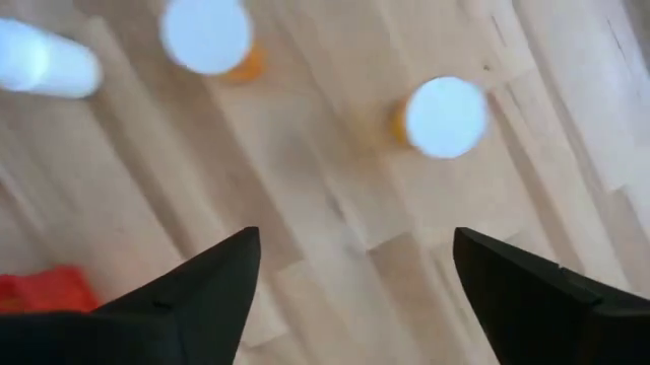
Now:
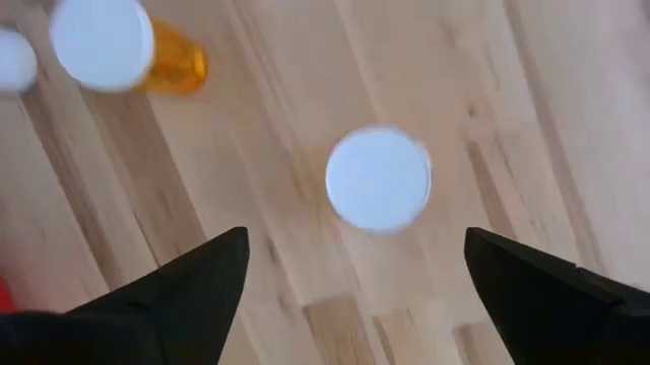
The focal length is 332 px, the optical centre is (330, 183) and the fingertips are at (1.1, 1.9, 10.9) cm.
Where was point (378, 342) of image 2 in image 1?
[433, 268]
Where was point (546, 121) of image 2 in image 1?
[544, 68]
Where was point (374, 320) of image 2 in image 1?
[429, 252]
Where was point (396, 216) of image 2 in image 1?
[461, 146]
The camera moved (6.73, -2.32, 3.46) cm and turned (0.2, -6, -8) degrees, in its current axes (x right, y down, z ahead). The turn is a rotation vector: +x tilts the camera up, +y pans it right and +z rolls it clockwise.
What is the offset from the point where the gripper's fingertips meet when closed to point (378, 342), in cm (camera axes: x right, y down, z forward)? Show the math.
Match in image 1: (433, 268)
Lens distortion: small
Without the rotation = (433, 268) rotated by (-0.2, 6, 8) degrees = (459, 289)
Parallax in x = 459 - 378 = 81 px
Pixels from centre = 459 - 330 = 129 px
Depth = (focal length * move right - pixels from centre * move ahead) / parallax = (332 * 6.73 - 129 * 3.46) / 81 = (2234.36 - 446.34) / 81 = 1788.02 / 81 = 22.1 cm
Right of the camera = (x - centre x) * depth / focal length = (378 - 330) * 22.1 / 332 = 3.2 cm
Down from the camera = (y - centre y) * depth / focal length = (342 - 183) * 22.1 / 332 = 10.6 cm
Offset = (right, down, depth) - fingertips = (3.2, 10.6, 22.1) - (1.1, 1.9, 10.9) = (2.1, 8.7, 11.2) cm
Between the fingers? no
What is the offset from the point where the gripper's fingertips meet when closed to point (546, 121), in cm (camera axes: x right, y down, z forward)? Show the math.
Match in image 1: (544, 68)
Lens distortion: small
Without the rotation = (544, 68) rotated by (-0.2, 6, 8) degrees = (612, 96)
Parallax in x = 612 - 546 = 66 px
Pixels from centre = 612 - 330 = 282 px
Depth = (focal length * move right - pixels from centre * move ahead) / parallax = (332 * 6.73 - 282 * 3.46) / 66 = (2234.36 - 975.72) / 66 = 1258.64 / 66 = 19.1 cm
Right of the camera ≈ 12.6 cm
Down from the camera ≈ -3.6 cm
Offset = (right, down, depth) - fingertips = (12.6, -3.6, 19.1) - (1.1, 1.9, 10.9) = (11.5, -5.5, 8.2) cm
Between the fingers? no
